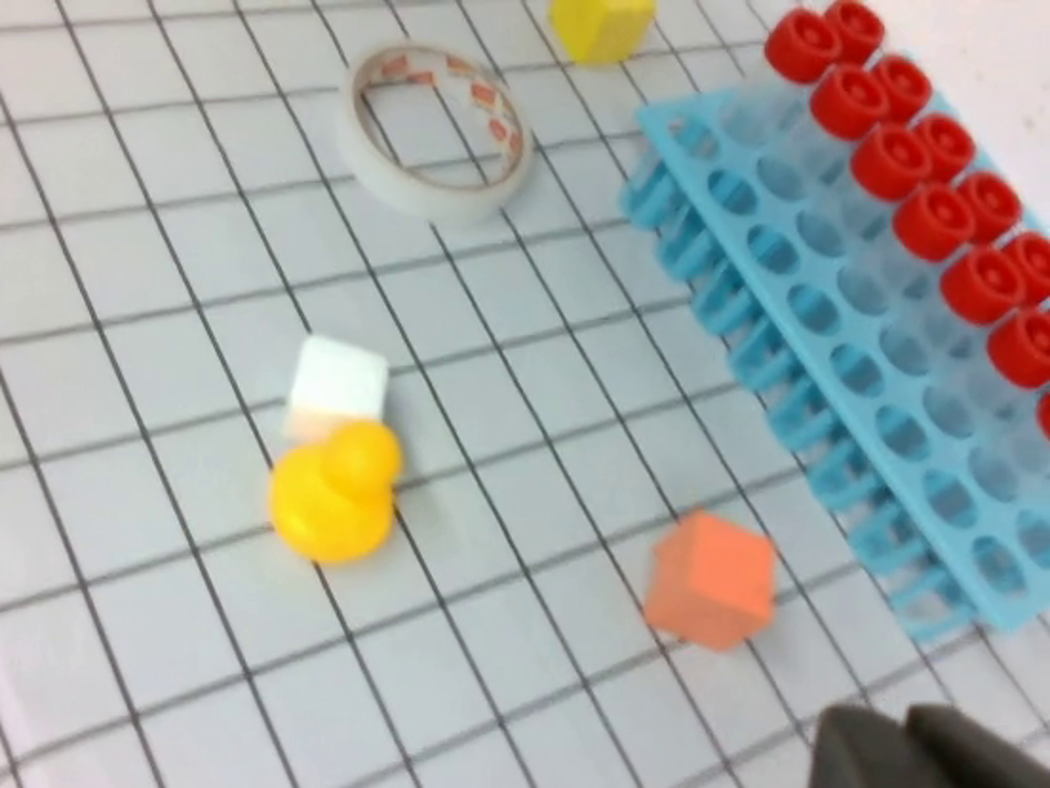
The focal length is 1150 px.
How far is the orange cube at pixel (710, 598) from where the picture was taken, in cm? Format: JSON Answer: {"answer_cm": 43.8}
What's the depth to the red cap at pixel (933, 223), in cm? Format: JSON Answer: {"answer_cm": 46.6}
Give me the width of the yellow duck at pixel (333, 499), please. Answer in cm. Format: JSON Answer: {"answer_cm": 4.4}
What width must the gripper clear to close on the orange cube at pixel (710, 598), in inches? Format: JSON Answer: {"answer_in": 1.9}
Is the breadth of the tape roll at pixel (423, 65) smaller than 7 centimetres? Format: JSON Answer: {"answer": false}
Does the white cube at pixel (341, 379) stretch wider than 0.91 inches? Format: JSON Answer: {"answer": true}
